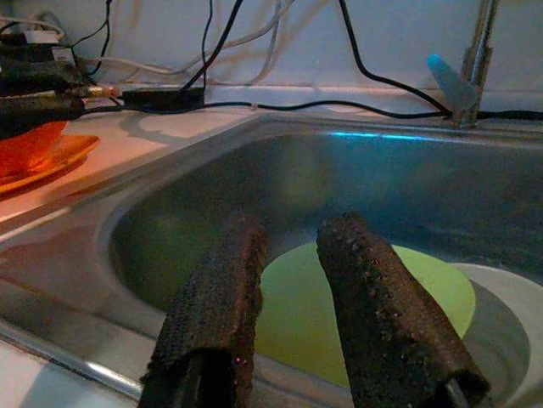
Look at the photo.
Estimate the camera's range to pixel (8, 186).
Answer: Approximately 25.9cm.
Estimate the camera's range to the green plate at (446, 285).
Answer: Approximately 29.3cm.
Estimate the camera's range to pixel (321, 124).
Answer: Approximately 44.9cm.
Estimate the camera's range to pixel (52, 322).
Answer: Approximately 13.6cm.
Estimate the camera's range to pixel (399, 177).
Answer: Approximately 42.2cm.
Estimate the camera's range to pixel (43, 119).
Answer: Approximately 20.2cm.
